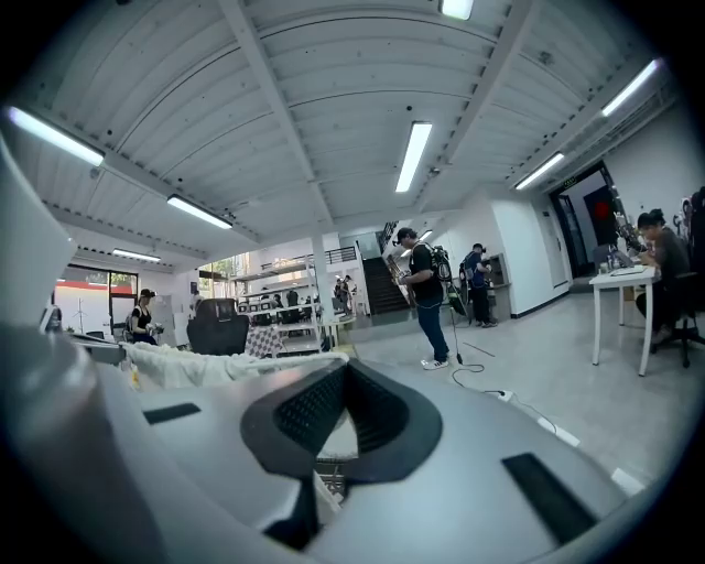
The depth of pixel (310, 207) is three hundred eight centimetres.
The depth of pixel (327, 198) is two hundred ninety centimetres.
The depth of pixel (336, 195) is two hundred eighty-four centimetres.
The depth of pixel (484, 372) is one hundred thirty-four centimetres.
The depth of pixel (487, 242) is two hundred eighty-eight centimetres.
